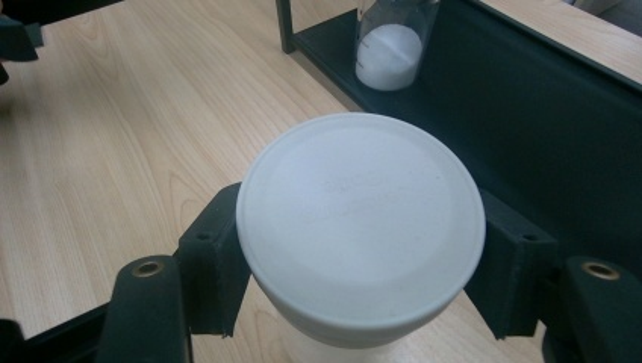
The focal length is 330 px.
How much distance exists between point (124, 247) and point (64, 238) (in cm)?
6.2

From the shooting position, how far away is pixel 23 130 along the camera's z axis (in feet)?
1.272

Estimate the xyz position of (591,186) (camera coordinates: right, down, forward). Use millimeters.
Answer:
(257, 5, 310)

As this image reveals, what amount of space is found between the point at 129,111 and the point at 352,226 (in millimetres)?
417

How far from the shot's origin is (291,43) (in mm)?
456

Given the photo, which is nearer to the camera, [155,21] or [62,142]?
[62,142]

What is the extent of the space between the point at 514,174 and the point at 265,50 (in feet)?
1.159

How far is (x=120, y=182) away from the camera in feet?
1.135

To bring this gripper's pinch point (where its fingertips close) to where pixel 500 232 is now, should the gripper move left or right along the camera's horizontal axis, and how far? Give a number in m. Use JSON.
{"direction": "right", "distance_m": 0.034}

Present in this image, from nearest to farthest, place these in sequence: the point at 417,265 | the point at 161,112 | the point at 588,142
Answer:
the point at 417,265
the point at 588,142
the point at 161,112

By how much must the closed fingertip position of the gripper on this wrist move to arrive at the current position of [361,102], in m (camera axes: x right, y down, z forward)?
(0.039, -0.100, 0.274)

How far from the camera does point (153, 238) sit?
1.015 feet

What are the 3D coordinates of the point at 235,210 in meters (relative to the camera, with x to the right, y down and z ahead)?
(-0.022, 0.008, 0.087)

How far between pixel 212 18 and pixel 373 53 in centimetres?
30.2

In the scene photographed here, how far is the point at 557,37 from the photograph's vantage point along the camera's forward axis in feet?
1.534

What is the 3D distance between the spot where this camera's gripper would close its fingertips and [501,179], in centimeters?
26.5

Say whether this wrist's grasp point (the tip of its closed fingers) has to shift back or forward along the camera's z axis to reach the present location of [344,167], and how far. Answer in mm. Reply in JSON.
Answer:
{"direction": "back", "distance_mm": 23}

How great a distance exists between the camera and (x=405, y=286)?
73mm

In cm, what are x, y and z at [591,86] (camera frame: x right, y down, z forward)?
(31.8, -11.1, 38.4)

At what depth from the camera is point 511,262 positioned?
2.90 inches

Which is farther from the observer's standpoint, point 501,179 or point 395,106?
point 395,106

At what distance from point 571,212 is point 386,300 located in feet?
1.018

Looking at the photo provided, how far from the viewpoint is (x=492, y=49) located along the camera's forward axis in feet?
1.402

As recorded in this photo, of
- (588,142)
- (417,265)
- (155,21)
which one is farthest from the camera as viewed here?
(155,21)

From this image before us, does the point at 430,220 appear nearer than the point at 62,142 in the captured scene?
Yes

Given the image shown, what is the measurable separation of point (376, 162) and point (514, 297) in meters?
0.046

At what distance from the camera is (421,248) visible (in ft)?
0.254
